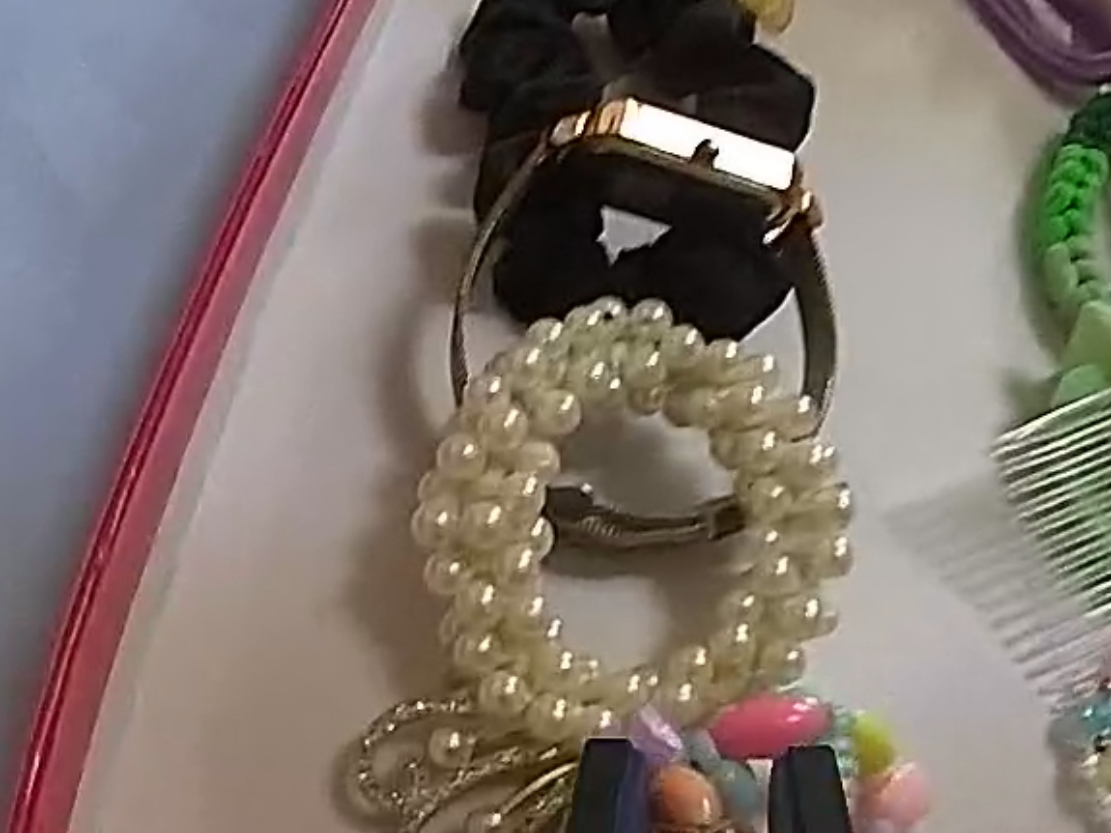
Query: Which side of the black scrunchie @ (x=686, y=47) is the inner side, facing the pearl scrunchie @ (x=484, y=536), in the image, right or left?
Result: Left.
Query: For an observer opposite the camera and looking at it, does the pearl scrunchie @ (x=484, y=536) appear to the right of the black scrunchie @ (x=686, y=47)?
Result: Yes.
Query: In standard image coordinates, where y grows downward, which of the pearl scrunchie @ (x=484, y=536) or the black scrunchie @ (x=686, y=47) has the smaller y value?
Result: The black scrunchie.
